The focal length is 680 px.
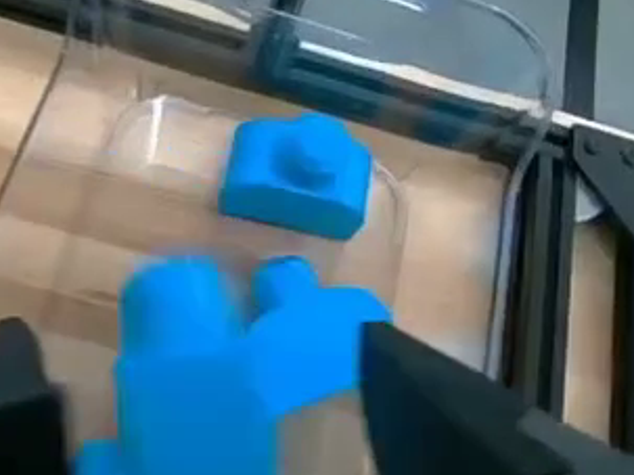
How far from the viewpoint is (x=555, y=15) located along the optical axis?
1613 mm

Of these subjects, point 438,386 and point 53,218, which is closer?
point 438,386

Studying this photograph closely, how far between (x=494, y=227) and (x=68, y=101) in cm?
21.5

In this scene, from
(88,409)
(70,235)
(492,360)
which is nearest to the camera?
(88,409)

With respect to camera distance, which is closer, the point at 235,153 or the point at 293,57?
the point at 235,153

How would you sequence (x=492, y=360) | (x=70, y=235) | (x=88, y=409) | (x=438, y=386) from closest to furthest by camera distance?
(x=438, y=386) < (x=88, y=409) < (x=70, y=235) < (x=492, y=360)

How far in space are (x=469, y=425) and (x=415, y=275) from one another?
253 millimetres

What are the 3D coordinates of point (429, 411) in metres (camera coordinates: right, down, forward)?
(0.013, 0.020, 0.083)

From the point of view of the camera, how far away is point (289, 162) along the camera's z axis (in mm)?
278

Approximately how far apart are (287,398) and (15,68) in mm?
200

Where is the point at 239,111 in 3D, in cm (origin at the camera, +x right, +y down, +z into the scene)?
(-3.9, -6.1, 33.0)

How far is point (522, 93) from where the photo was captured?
1.110 feet

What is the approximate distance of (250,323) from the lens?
0.958ft

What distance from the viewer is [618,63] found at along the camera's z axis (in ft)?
5.286

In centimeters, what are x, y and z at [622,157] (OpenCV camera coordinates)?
(14.8, -3.9, 35.4)

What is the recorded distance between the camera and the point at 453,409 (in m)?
0.079

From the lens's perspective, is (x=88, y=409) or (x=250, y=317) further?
(x=250, y=317)

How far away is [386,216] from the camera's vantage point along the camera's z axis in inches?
13.13

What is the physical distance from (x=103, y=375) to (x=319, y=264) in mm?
108

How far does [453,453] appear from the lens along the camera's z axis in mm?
78

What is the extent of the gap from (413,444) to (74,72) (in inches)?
11.13

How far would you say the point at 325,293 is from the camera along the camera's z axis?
27.3cm

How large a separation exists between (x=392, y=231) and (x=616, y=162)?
0.383 ft
